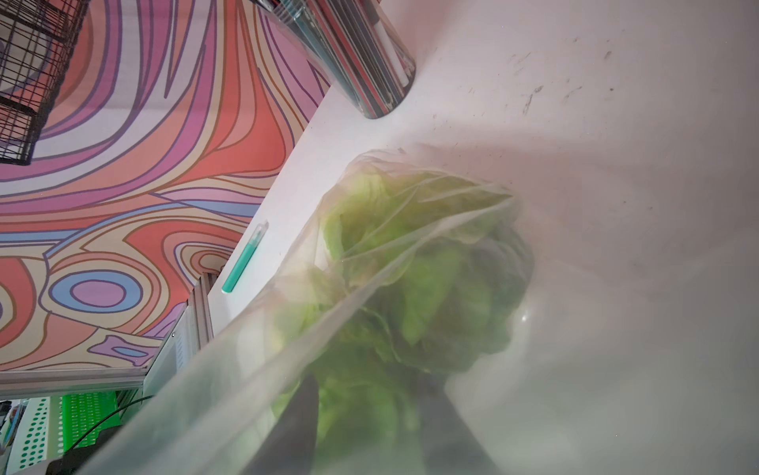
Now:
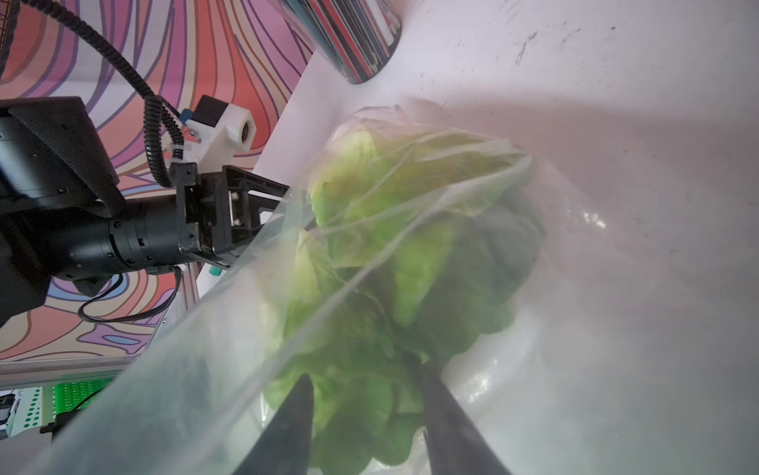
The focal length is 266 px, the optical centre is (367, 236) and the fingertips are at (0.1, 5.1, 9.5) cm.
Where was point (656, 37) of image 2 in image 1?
[650, 100]
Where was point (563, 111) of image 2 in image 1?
[566, 160]
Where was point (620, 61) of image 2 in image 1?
[618, 119]
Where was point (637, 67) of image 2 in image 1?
[634, 125]
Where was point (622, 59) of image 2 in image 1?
[620, 118]
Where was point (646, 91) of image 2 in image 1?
[641, 147]
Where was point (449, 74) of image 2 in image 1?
[460, 117]
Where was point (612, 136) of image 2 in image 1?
[611, 185]
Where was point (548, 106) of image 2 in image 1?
[553, 154]
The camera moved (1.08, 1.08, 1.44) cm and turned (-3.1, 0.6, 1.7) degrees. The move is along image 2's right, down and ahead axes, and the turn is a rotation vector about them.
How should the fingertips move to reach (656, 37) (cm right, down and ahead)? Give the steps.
Same point in image 1: (650, 100)
Lens distortion: small, but non-square pixels can throw off triangulation
Estimated depth ≈ 15.1 cm
Right of the camera ≈ 16.5 cm
Down from the camera ≈ -10.6 cm
From the fingertips = (right, down, depth) − fingertips = (16.5, -10.6, 15.1) − (0.1, 5.1, 9.5) = (16.4, -15.7, 5.6) cm
Is that point where the fingertips would close? no
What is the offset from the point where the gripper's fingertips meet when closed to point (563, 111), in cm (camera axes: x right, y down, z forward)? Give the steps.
Same point in image 1: (566, 160)
Lens distortion: small, but non-square pixels can throw off triangulation
Estimated depth ≈ 17.1 cm
Right of the camera ≈ 12.7 cm
Down from the camera ≈ -7.5 cm
From the fingertips = (right, down, depth) − fingertips = (12.7, -7.5, 17.1) − (0.1, 5.1, 9.5) = (12.6, -12.6, 7.6) cm
Is that point where the fingertips would close? no
